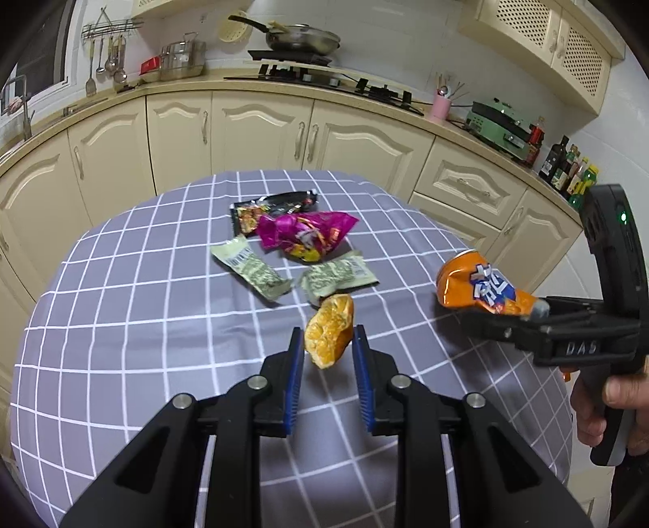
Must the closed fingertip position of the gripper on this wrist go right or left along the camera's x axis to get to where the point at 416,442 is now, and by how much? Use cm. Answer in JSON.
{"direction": "right", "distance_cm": 2.4}

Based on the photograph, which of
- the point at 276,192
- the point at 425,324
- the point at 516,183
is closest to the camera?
the point at 425,324

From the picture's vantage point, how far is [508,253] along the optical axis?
849 millimetres

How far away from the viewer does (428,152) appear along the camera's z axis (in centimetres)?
69.5

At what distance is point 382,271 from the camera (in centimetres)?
22.6

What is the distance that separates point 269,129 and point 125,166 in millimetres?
706

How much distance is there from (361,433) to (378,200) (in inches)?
10.71

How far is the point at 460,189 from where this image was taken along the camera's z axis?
74.8 cm

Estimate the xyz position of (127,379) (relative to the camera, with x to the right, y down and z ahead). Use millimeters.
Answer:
(-128, 70, 110)

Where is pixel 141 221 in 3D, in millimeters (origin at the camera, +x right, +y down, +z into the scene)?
(-197, -53, 208)

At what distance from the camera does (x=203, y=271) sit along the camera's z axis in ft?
0.605

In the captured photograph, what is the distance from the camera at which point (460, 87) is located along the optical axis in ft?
2.784

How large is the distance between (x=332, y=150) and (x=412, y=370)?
778 millimetres

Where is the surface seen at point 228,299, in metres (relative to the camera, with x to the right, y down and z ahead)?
(-0.072, 0.021, 0.172)

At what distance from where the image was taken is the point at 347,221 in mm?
215

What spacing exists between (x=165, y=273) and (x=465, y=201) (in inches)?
35.44

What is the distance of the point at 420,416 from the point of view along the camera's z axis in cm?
6.0

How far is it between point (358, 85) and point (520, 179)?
2.410 feet

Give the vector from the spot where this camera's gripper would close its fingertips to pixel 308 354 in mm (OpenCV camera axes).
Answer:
(-12, 20, 25)

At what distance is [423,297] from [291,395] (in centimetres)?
16.9

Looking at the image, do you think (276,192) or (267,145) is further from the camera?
(267,145)

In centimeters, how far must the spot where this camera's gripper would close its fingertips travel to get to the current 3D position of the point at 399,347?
7.2

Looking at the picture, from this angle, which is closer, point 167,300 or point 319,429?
point 319,429

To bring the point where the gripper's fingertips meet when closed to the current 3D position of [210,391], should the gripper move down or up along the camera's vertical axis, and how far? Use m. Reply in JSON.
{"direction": "down", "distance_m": 0.037}

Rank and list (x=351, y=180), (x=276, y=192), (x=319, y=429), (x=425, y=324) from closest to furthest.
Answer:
1. (x=319, y=429)
2. (x=425, y=324)
3. (x=276, y=192)
4. (x=351, y=180)

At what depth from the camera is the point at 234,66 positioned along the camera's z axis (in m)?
0.994
